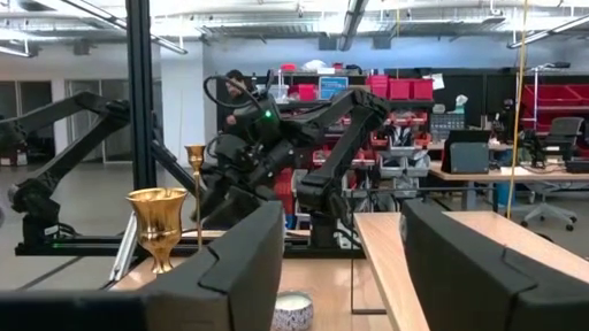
From the camera's point of view, is the spot at pixel 361,175 or the spot at pixel 206,323 farther away? Tell me briefly.
The spot at pixel 361,175, I'd say.

From the camera's point of view, is the spot at pixel 509,269 or the spot at pixel 113,62 farther away? Tell me briefly.
The spot at pixel 113,62, I'd say.

In three-dimensional space, how far apart are the spot at pixel 113,62 and the spot at pixel 361,175? Tell me briefly.
Straight line: 3.68 meters.

Is distance camera to the spot at pixel 4,33 smaller than 10 meters? True or false?
true

Estimate how far from the lens the spot at pixel 535,54 is. Tell me briefly.
I'd say 4.29 meters.

In this picture, how far from the camera is the spot at pixel 477,75? Tell me briefly.
Somewhere near 4.24 meters.

Distance, the spot at pixel 4,33 to the spot at pixel 509,269? Tell me briefly.
The distance is about 5.76 meters.

